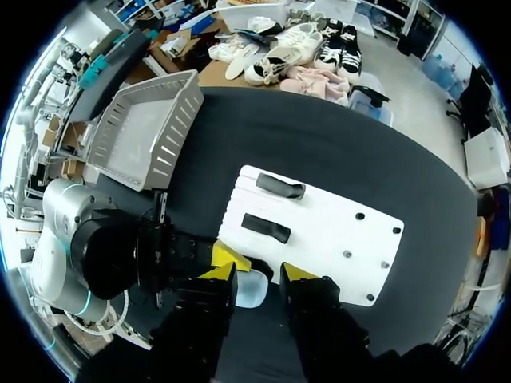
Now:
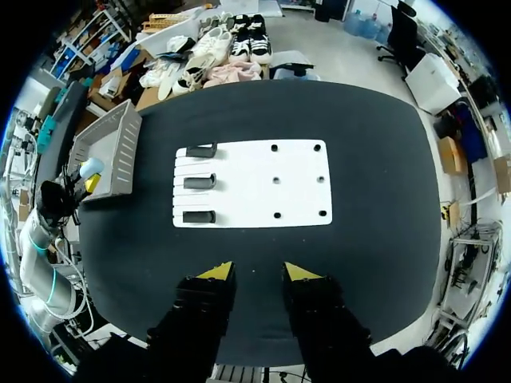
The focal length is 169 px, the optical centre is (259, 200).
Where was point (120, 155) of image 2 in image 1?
[164, 141]
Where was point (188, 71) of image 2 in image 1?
[269, 59]
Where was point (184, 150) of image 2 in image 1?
[254, 171]
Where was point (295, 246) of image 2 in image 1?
hidden
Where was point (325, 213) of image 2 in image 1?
[373, 298]
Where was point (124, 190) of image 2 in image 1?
[159, 184]
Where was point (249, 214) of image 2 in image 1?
hidden
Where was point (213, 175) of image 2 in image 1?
[288, 231]
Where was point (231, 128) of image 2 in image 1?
[319, 167]
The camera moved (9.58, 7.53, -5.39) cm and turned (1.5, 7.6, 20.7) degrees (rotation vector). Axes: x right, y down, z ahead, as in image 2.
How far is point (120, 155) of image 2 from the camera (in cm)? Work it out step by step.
In image 1: (164, 141)
Lens distortion: too large to triangulate
Depth ≈ 27.2 cm
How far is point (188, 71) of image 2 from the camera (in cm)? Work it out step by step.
In image 1: (269, 59)
Lens distortion: too large to triangulate
Depth ≈ 50.6 cm
